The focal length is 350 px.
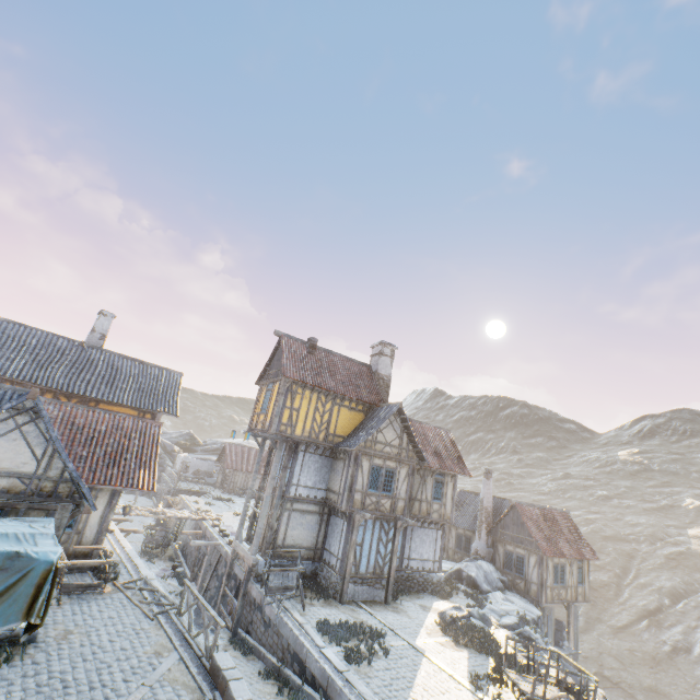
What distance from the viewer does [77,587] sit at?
40.8 ft

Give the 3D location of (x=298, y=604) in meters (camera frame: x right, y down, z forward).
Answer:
(-2.30, 11.24, 15.47)

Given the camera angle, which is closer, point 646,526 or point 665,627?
point 665,627

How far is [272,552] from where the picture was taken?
16.8 m

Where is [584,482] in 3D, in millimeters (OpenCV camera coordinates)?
(53164, 30114, 79312)

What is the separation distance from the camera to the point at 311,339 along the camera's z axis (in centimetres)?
2191

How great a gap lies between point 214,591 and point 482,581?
16.7 metres

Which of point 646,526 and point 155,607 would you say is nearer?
point 155,607

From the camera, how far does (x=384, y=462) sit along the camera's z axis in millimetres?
19312

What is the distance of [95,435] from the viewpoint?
634 inches

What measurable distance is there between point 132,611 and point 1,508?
18.8ft

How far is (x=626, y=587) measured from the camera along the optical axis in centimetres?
4434

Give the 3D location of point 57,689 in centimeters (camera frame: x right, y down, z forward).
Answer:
(-679, 788, 812)

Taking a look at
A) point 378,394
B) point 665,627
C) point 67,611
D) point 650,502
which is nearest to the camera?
point 67,611

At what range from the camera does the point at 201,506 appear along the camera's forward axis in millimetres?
32500

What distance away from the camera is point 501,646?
48.0ft

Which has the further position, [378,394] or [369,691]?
[378,394]

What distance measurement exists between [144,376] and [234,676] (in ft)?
60.3

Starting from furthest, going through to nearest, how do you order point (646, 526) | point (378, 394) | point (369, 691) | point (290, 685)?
point (646, 526), point (378, 394), point (290, 685), point (369, 691)

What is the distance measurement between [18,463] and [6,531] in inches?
98.0

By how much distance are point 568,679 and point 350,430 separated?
1350 centimetres

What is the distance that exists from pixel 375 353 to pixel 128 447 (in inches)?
609

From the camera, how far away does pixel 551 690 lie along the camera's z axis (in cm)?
1093
